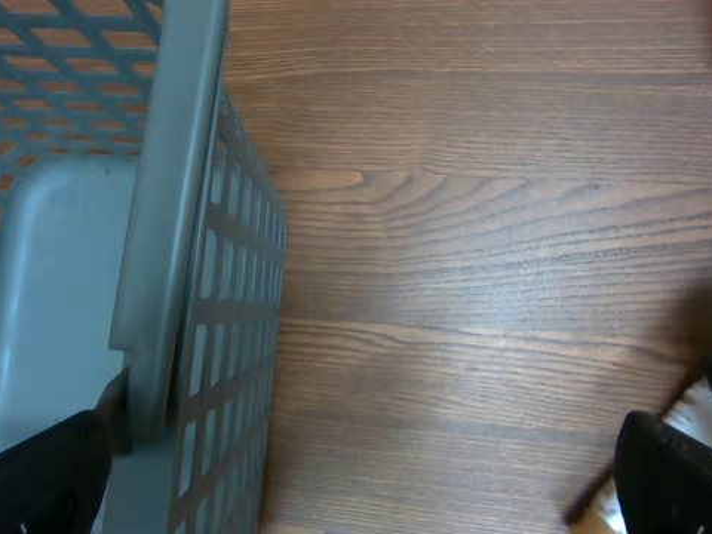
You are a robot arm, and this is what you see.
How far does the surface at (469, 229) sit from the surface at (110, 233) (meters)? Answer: 0.285
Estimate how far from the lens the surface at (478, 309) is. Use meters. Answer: 0.373
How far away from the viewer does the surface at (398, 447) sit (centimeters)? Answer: 36.7
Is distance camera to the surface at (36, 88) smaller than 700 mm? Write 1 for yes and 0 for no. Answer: 1
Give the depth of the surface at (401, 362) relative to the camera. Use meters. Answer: 0.374
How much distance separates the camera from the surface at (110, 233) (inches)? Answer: 15.0
